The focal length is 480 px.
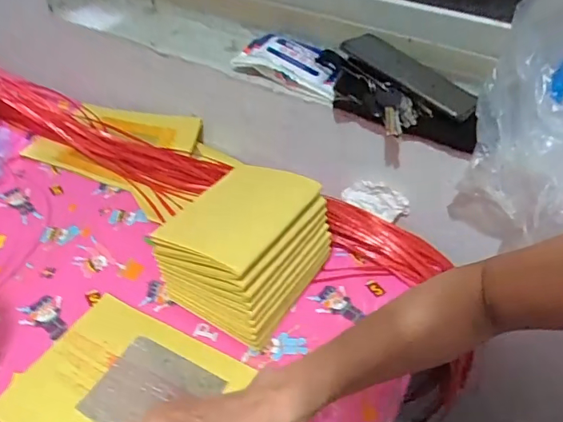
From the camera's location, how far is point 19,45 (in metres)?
0.914

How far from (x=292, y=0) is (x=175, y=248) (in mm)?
428

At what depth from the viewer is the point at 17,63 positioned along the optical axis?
0.959 meters

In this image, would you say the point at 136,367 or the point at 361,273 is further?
the point at 361,273

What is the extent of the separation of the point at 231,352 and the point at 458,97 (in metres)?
0.391

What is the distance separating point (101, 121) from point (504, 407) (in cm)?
76.9

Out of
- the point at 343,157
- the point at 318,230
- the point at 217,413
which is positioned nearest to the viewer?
the point at 217,413

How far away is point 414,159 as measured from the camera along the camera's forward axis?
0.571 m

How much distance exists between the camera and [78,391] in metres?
0.428

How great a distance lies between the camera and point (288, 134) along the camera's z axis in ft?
2.161

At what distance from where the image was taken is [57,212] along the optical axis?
616mm

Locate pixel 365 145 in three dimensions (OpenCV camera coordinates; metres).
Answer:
(0.103, -0.081, 0.601)

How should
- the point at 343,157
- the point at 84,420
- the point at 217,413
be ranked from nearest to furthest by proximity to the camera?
the point at 217,413 < the point at 84,420 < the point at 343,157

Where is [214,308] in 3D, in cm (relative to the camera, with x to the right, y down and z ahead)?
(-6.7, 9.7, 47.5)

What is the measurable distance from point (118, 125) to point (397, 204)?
0.450m

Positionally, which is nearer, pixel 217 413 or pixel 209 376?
pixel 217 413

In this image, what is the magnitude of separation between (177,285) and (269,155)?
26.9 cm

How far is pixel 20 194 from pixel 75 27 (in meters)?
0.326

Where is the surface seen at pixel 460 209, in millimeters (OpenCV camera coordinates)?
(210, -2, 586)

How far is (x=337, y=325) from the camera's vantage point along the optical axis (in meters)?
0.518

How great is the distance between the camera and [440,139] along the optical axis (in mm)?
546

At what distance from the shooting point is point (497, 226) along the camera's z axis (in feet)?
1.858

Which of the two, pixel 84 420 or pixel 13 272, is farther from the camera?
pixel 13 272
